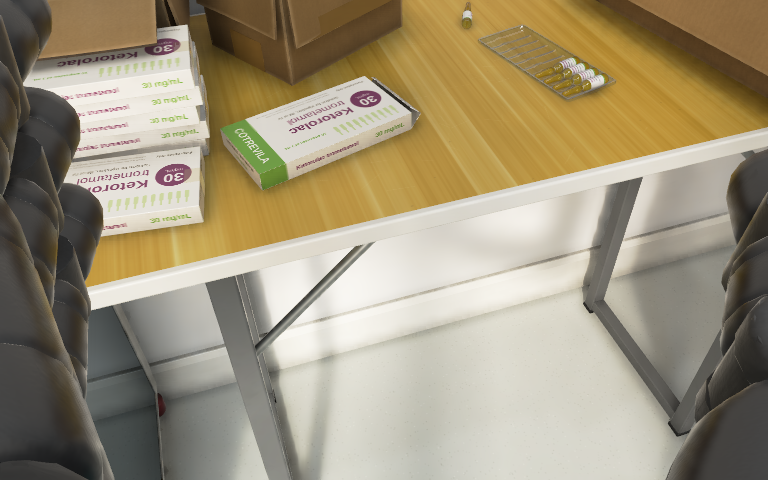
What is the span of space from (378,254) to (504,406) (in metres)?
0.355

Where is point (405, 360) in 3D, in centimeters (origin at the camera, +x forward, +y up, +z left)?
(124.2, -22.9, -4.1)

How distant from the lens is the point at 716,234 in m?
1.390

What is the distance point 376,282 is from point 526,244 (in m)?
0.297

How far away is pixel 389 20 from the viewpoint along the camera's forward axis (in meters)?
0.692

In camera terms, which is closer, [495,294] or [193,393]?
[193,393]

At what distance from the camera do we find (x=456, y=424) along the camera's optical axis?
1.143 m

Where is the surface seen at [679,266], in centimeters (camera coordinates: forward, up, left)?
(139.7, -5.7, -63.1)

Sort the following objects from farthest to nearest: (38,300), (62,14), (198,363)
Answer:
(198,363)
(62,14)
(38,300)

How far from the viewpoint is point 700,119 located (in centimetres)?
57.4

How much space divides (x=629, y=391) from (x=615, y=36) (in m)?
0.724

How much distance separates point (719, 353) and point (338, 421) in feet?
2.045

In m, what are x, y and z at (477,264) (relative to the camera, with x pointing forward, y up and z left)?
(1.229, -0.046, -0.176)

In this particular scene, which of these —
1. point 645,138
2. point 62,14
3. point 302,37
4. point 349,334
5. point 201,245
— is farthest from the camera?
point 349,334

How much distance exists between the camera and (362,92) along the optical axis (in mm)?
588

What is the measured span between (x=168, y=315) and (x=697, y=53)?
0.843 m

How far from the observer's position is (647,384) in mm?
1170

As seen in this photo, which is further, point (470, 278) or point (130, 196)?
point (470, 278)

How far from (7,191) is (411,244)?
1.038 metres

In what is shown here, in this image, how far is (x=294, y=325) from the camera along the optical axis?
46.55 inches

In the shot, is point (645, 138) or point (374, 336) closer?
point (645, 138)

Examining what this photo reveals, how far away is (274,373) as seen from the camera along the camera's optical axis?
122.9 centimetres

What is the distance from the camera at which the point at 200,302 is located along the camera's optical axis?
1.071m
